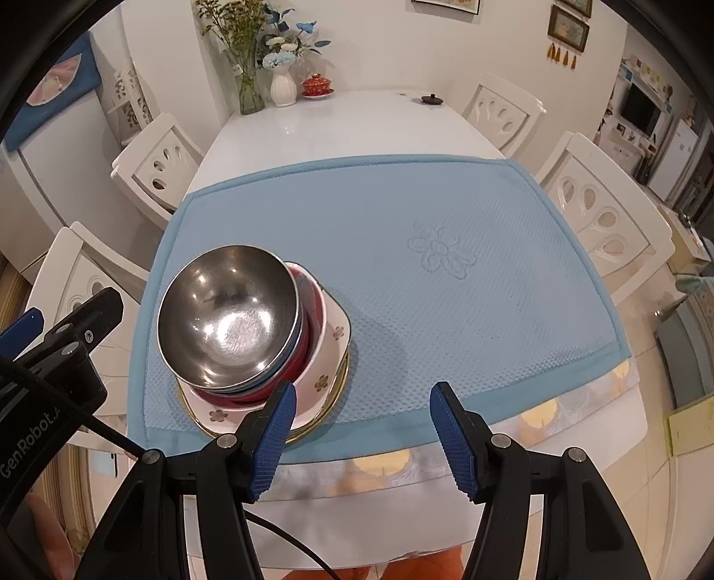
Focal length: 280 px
point x=176, y=301 camera range: 18.2 cm.
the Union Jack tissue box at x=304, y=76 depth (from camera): Not in this picture.
point x=293, y=455 camera distance: 23.8 cm.
red bowl visible: True.
